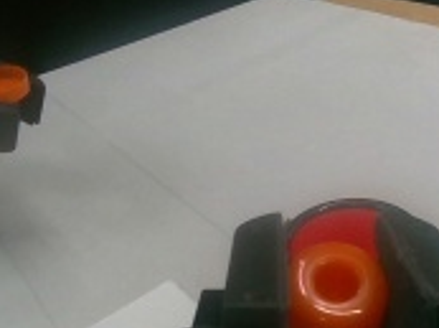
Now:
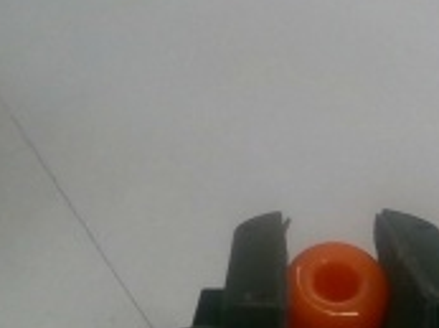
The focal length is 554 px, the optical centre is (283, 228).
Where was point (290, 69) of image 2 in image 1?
[306, 114]
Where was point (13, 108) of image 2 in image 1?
[128, 154]
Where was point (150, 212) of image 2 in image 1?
[229, 195]
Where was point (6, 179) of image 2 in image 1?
[134, 190]
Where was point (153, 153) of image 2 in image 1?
[224, 167]
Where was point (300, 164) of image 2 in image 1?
[319, 161]
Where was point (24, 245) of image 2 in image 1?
[154, 219]
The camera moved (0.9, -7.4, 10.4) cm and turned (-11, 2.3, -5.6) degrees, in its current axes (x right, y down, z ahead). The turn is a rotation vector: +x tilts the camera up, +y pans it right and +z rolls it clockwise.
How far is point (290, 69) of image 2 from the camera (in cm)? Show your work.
Match in image 1: (306, 114)
Lens distortion: small
Without the rotation = (306, 114) rotated by (11, -2.3, 5.6) degrees = (302, -1)
Parallax in y = -1 − 69 = -70 px
Pixels from centre = -1 − 228 = -229 px
Depth = (focal length × move down − pixels from centre × move ahead) / parallax = (554 × (-7.4) − (-229) × 10.4) / (-70) = (-4099.6 − (-2381.6)) / (-70) = -1718 / (-70) = 24.5 cm
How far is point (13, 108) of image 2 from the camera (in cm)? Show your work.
Match in image 1: (128, 154)
Lens distortion: small
Without the rotation = (128, 154) rotated by (11, -2.3, 5.6) degrees = (109, 23)
Parallax in x = 109 − 13 = 96 px
Pixels from centre = 109 − 283 = -174 px
Depth = (focal length × move right − pixels from centre × move ahead) / parallax = (554 × 0.9 − (-174) × 10.4) / 96 = (498.6 − (-1809.6)) / 96 = 2308.2 / 96 = 24.0 cm
